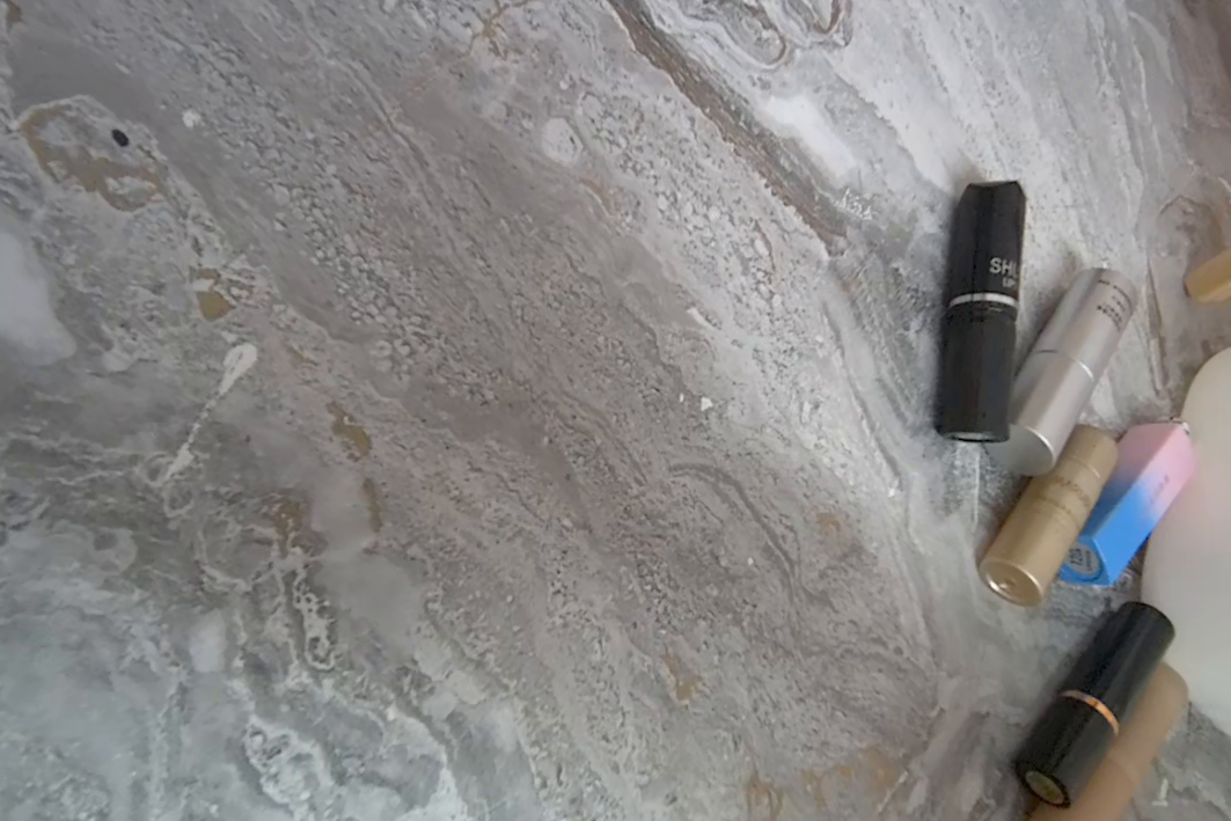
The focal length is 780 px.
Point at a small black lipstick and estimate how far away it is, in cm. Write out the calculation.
Location: (989, 215)
Edge pixels: (971, 441), (989, 184)
Size in the image = √((989 - 971)² + (441 - 184)²) = 258 px
Physical size ≈ 7.6 cm
Depth = focal length · physical size / size in the image = 780 · 7.6 / 258 = 23.0 cm
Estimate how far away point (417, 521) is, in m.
0.163
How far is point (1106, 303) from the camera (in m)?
0.260
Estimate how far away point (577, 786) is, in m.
0.179
